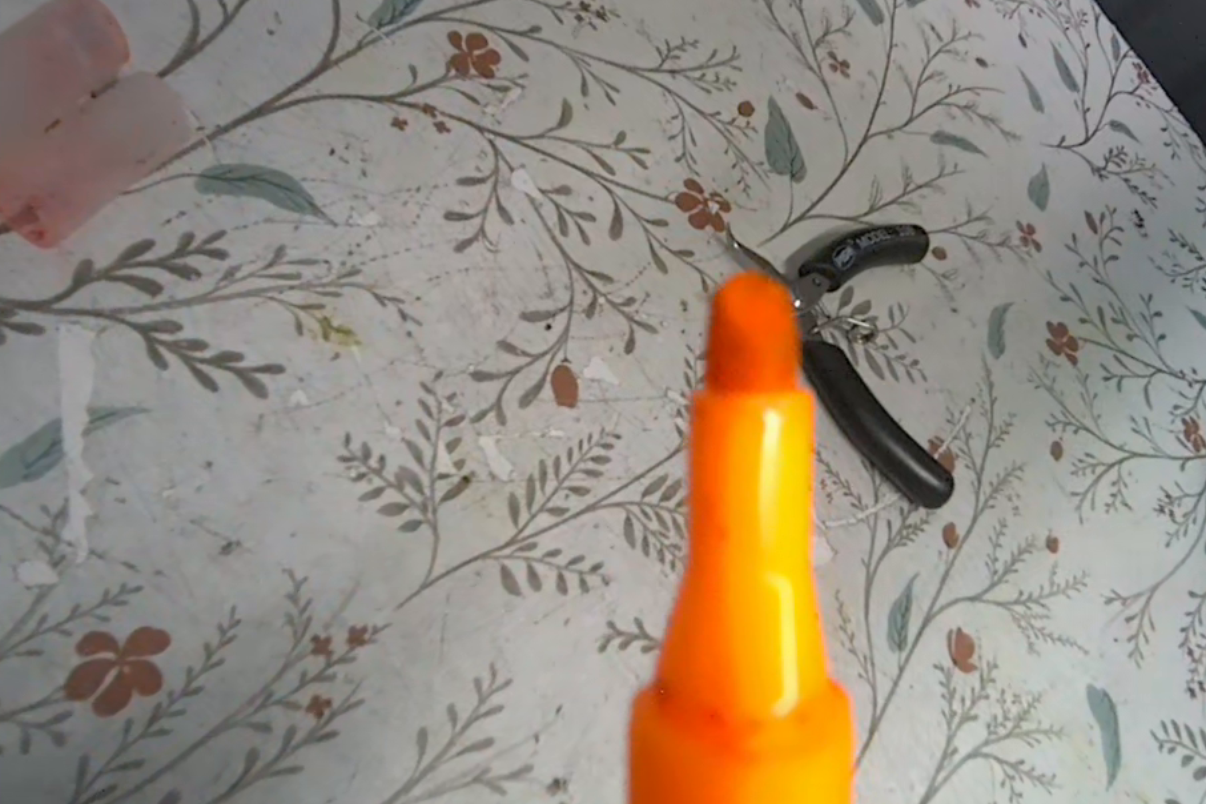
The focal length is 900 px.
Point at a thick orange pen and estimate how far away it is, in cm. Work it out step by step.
Location: (739, 726)
Endpoints: (631, 721), (851, 721)
Size in pixels = 851 - 631 = 220 px
Actual size ≈ 1.5 cm
Depth = focal length · actual size / size in pixels = 900 · 1.5 / 220 = 6.1 cm
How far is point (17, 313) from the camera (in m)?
0.161
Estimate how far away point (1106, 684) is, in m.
0.280
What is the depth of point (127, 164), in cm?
17.9
